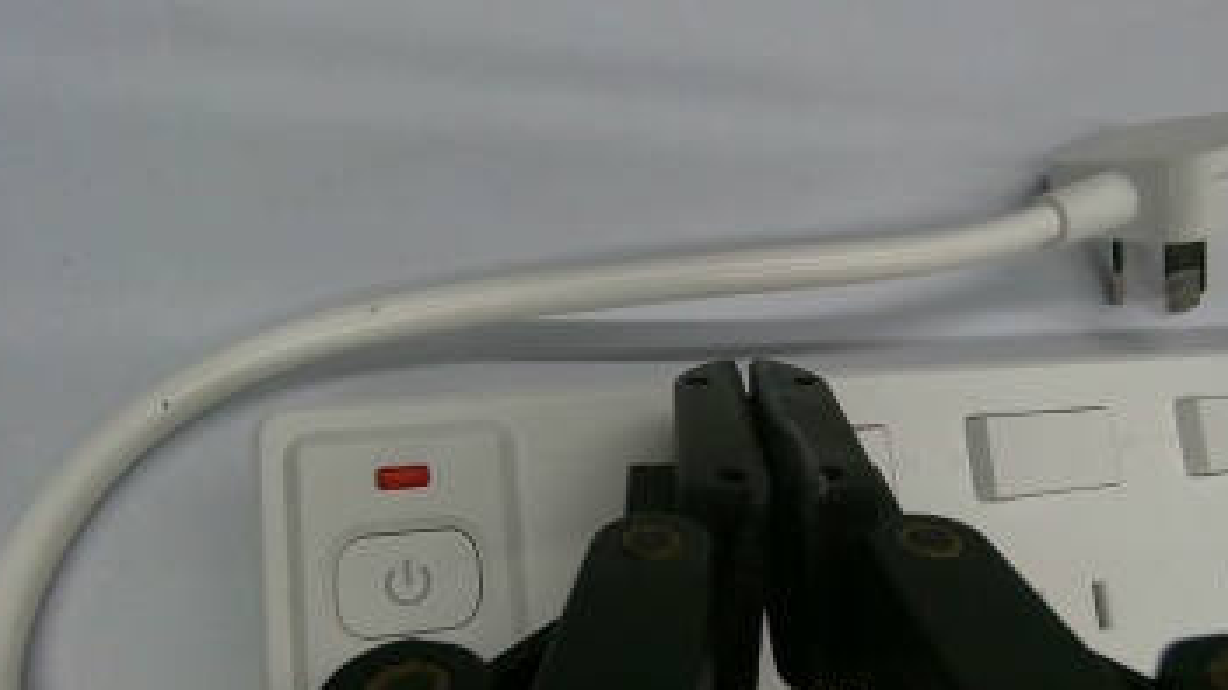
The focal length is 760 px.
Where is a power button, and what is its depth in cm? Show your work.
Location: (407, 583)
Edges: (338, 589), (481, 576)
Size in the image = sqrt((481 - 338)^2 + (589 - 576)^2) = 144 px
Real size ≈ 1.8 cm
Depth = focal length * real size / size in the image = 760 * 1.8 / 144 = 9.5 cm
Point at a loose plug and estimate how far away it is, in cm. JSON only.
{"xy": [1184, 166], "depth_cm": 13.3}
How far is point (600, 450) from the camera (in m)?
0.11
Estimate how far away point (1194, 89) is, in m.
0.18
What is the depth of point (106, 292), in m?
0.12
